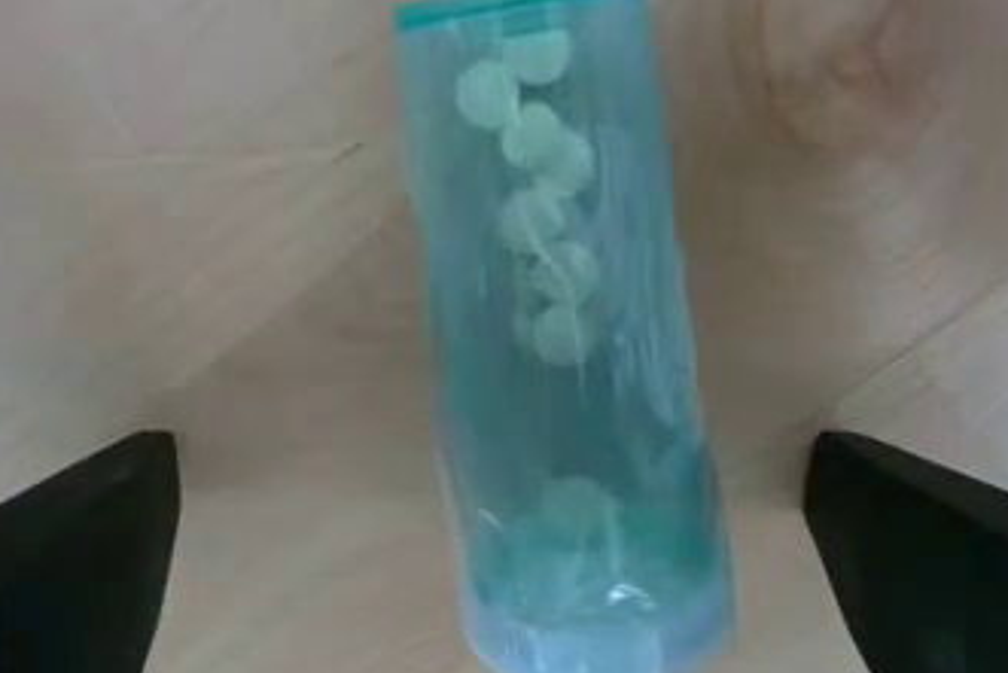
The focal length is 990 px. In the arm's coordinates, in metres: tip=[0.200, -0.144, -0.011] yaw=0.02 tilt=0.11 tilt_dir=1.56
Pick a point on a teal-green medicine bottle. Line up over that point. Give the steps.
Teal-green medicine bottle: at (564, 333)
Where the gripper would land: (480, 482)
Error right in the picture ≈ 0.006 m
Error up in the picture ≈ 0.020 m
Picture right, in the arm's axes = (cos(yaw), sin(yaw)) = (cos(0.02), sin(0.02)) = (1.000, 0.020)
Picture up, in the arm's axes = (-sin(yaw), cos(yaw)) = (-0.020, 1.000)
Move = error right × picture right + error up × picture up = 0.006 × (1.000, 0.020) + 0.020 × (-0.020, 1.000) = (0.006, 0.020) m
New position = tip + move = (0.200, -0.144) + (0.006, 0.020) = (0.206, -0.124) m
Distance to move = √(0.006² + 0.020²) = 0.021 m
Lined up before the move (within 0.02 m)? 0.021 ≥ 0.02, so no
